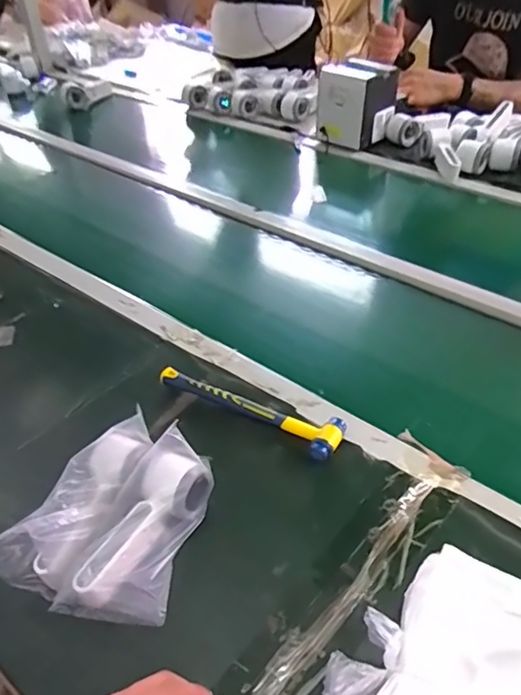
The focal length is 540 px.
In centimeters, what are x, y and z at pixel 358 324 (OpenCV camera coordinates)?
(35.9, -7.5, 201.7)

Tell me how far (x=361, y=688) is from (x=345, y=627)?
6.6cm

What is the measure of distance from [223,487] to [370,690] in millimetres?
256

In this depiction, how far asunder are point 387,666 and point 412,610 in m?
0.047

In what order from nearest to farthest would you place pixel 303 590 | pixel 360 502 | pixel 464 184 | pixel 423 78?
1. pixel 303 590
2. pixel 360 502
3. pixel 464 184
4. pixel 423 78

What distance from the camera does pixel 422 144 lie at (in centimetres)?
123.4

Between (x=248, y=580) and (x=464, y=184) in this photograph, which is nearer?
(x=248, y=580)

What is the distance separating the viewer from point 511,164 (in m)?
1.135

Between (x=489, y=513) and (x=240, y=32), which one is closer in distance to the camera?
(x=489, y=513)

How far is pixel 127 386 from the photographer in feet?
2.360

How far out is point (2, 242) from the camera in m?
1.042

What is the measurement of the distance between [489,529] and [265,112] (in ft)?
3.982

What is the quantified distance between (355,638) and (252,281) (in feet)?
5.262

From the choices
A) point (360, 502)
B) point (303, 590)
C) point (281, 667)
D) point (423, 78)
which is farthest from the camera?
point (423, 78)

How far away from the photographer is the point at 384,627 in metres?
0.395

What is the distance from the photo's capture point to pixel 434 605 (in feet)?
1.336

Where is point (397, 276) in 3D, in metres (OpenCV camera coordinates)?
(0.228, -0.114, 0.928)

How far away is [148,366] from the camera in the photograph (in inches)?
28.69

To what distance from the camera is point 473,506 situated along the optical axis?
533mm

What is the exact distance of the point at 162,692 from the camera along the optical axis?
0.371 m

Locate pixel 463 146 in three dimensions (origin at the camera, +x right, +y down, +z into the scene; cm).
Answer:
(40.7, -39.6, 114.4)

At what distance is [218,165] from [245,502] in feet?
6.477

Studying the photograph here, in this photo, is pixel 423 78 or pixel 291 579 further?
pixel 423 78
